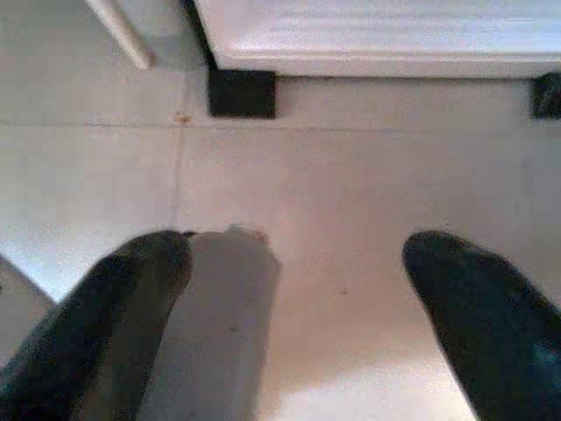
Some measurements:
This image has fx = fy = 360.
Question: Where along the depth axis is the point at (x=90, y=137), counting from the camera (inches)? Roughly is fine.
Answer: 24 inches.

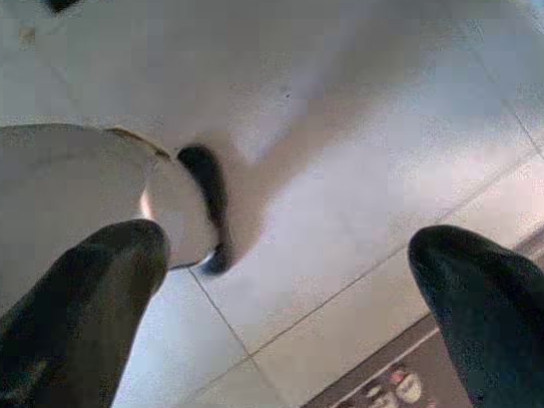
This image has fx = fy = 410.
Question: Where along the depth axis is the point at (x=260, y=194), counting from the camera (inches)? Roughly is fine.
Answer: 23 inches.

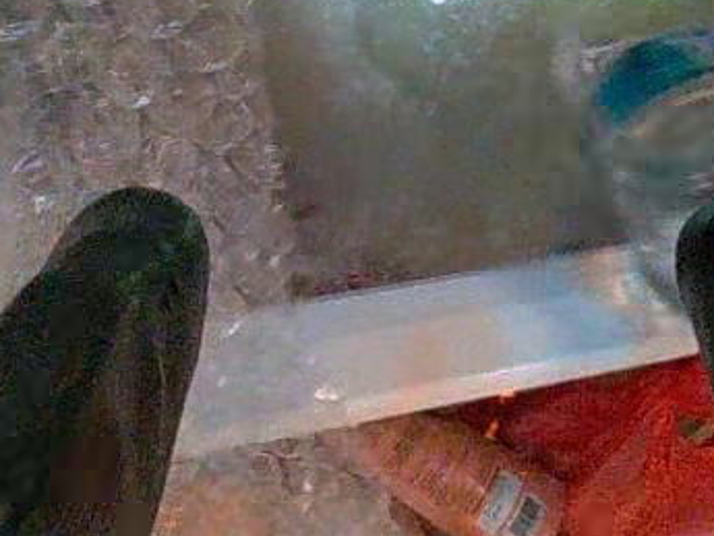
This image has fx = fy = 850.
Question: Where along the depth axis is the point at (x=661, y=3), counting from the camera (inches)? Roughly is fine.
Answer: 14 inches.

